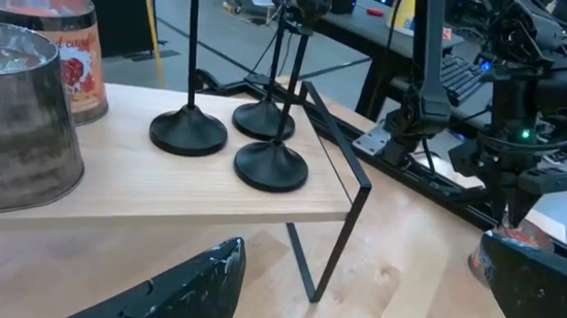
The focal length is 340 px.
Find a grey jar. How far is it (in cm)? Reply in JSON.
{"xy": [34, 117], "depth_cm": 18.3}
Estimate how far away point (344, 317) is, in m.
0.384
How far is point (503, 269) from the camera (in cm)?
9.4
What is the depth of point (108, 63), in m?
2.308
